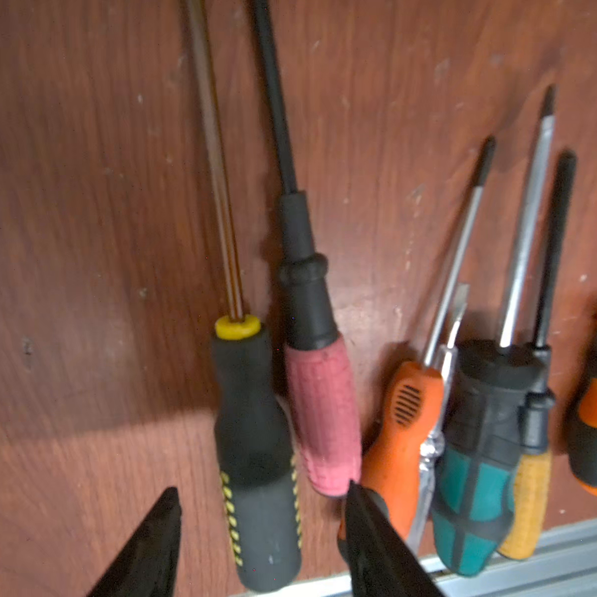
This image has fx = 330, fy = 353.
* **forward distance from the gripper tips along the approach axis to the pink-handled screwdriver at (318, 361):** 2 centimetres
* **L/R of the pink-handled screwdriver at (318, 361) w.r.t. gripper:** right
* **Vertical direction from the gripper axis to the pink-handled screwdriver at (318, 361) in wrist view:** up
